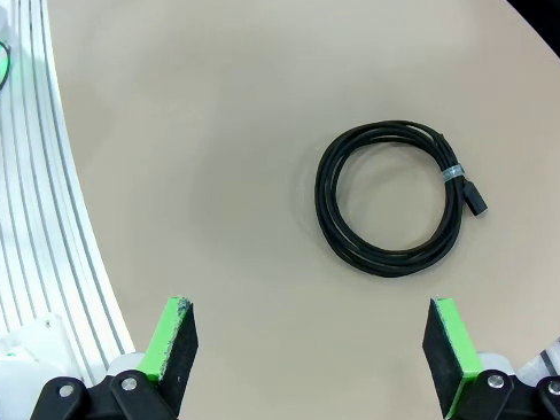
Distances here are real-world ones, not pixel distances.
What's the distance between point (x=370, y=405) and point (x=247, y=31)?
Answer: 0.428 meters.
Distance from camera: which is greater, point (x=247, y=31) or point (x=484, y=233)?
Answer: Point (x=247, y=31).
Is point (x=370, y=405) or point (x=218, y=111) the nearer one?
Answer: Point (x=370, y=405).
